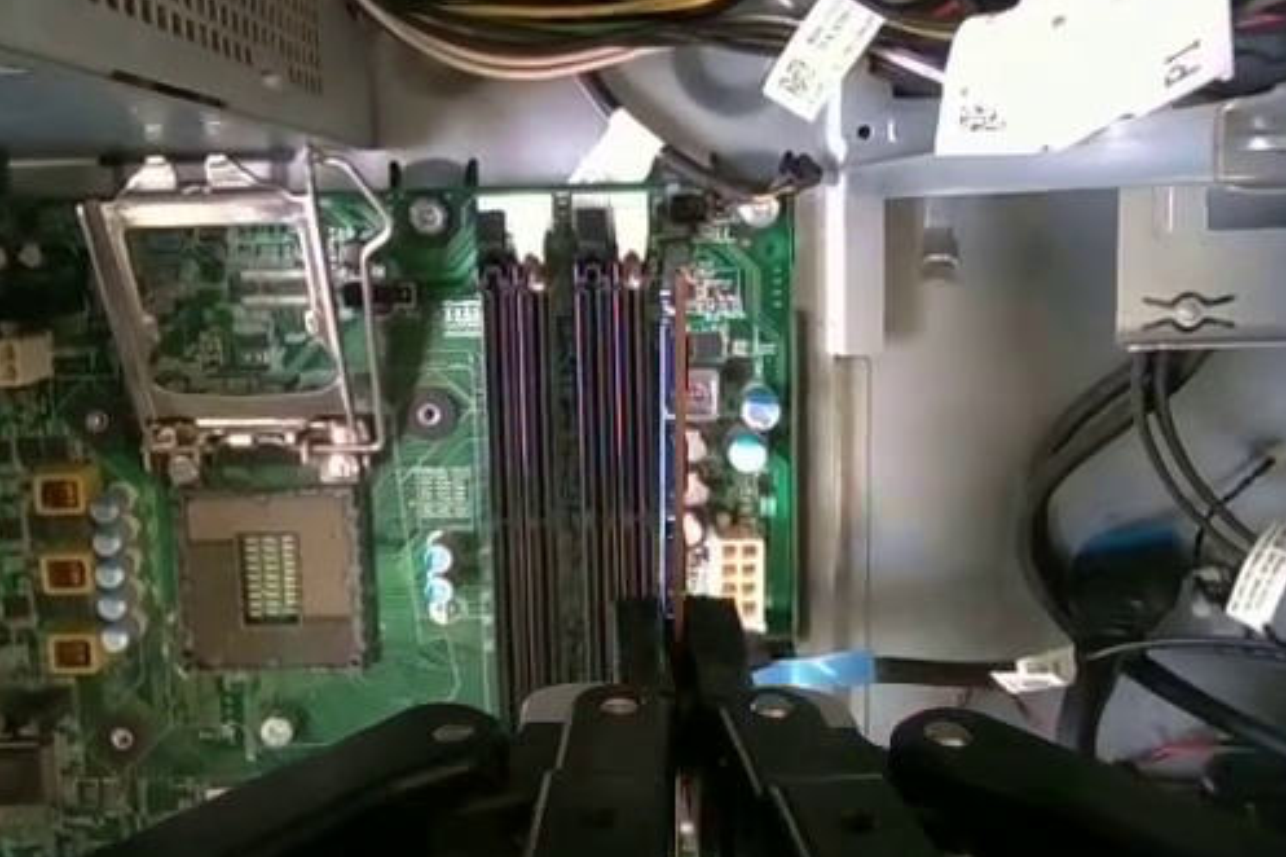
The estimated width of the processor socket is 40 millimeters.
